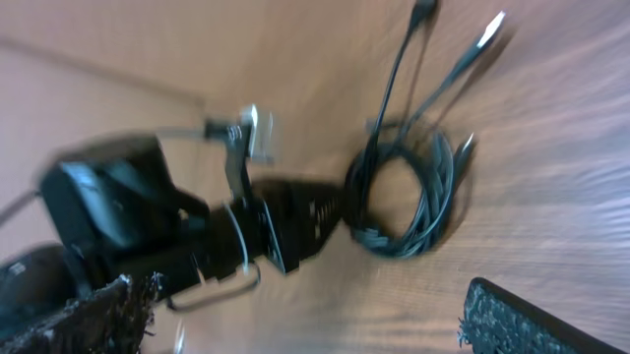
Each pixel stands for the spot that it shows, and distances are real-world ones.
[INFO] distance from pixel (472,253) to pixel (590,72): 130 millimetres
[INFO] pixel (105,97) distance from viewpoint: 948 millimetres
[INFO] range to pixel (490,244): 213 millimetres
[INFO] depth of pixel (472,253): 222 millimetres
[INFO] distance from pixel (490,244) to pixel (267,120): 189 millimetres
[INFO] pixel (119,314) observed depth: 78 millimetres
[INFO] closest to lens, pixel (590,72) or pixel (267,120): Pixel (590,72)
